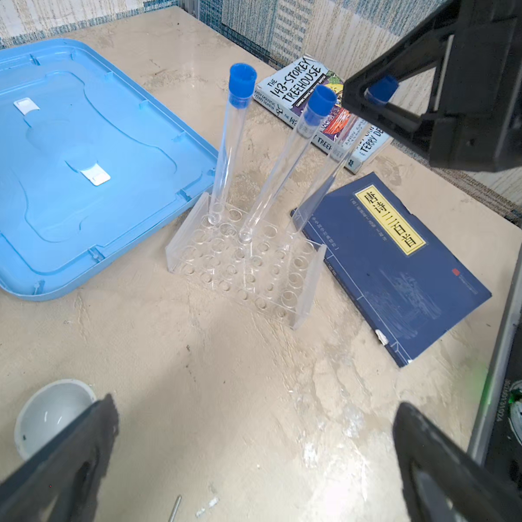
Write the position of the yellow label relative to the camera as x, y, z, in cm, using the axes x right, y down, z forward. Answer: (17.4, -1.7, 33.5)
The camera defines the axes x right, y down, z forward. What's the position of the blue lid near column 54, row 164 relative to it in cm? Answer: (-21.4, -8.8, 31.5)
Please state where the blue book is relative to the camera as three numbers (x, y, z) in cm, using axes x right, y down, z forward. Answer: (16.2, 3.1, 30.6)
